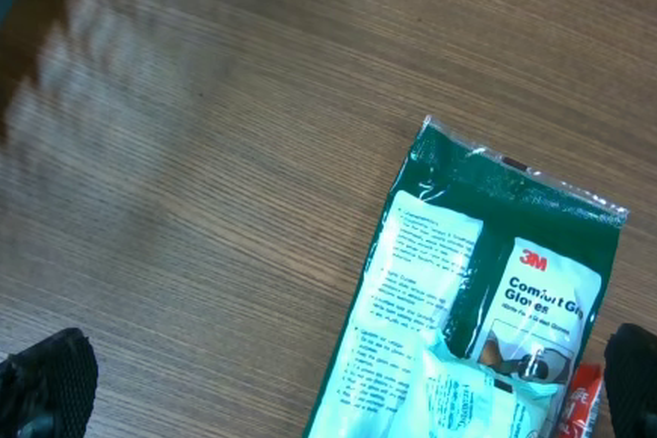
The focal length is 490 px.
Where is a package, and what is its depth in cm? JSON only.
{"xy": [493, 254], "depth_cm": 27.0}
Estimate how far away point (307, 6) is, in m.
0.303
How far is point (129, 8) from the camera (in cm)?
29.3
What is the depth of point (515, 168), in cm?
28.9
